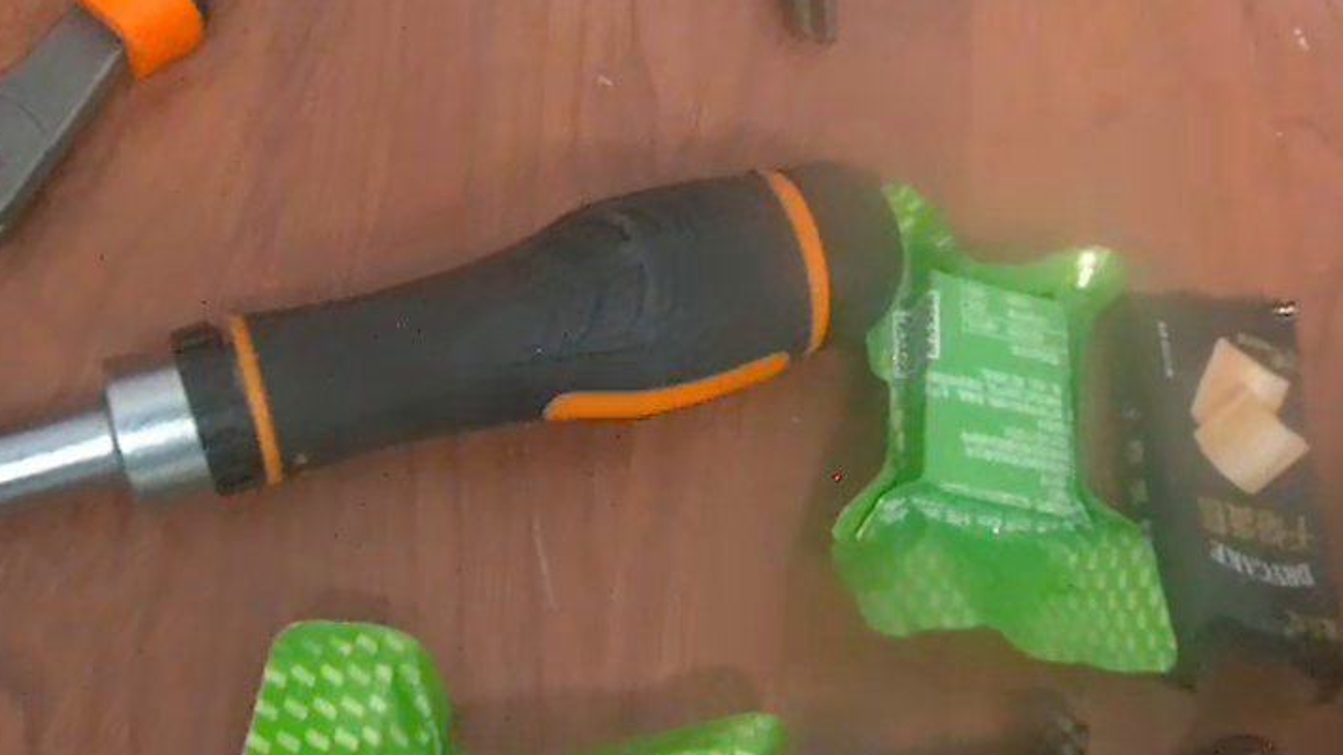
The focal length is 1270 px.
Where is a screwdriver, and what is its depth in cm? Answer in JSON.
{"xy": [661, 303], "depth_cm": 20.2}
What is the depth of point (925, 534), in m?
0.23
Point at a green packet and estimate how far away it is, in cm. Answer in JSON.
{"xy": [976, 540], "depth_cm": 22.7}
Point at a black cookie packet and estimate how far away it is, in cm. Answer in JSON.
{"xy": [1203, 358], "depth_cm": 26.9}
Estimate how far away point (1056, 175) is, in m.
0.29
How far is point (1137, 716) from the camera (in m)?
0.25
